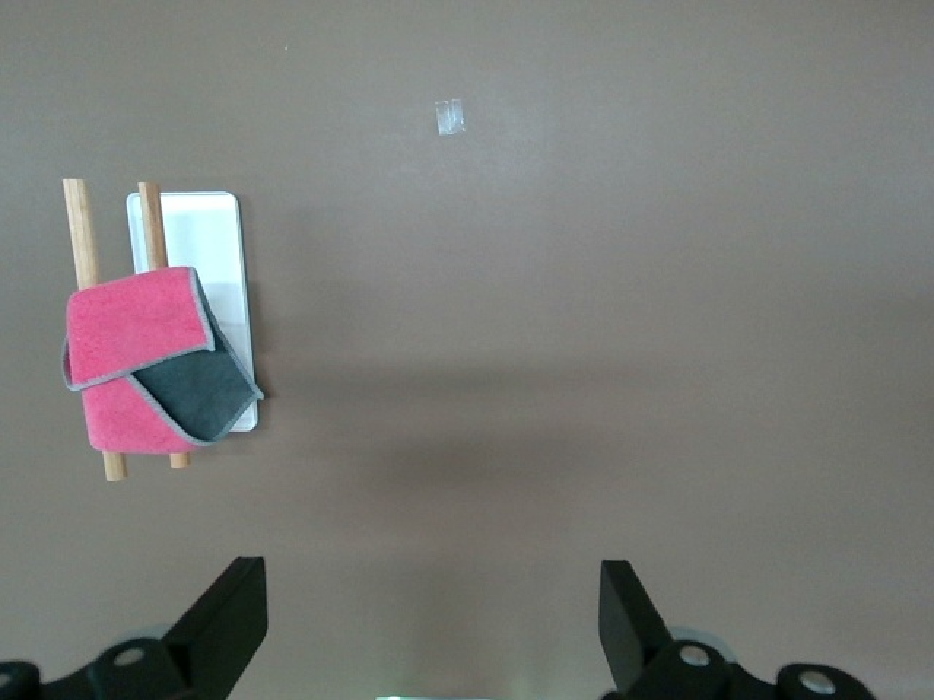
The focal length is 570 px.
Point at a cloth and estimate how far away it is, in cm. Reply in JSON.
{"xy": [153, 368], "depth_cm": 45.9}
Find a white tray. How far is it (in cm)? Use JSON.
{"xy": [202, 219], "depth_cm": 54.4}
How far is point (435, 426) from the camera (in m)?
0.586
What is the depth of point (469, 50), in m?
0.514
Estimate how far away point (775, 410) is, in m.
0.577
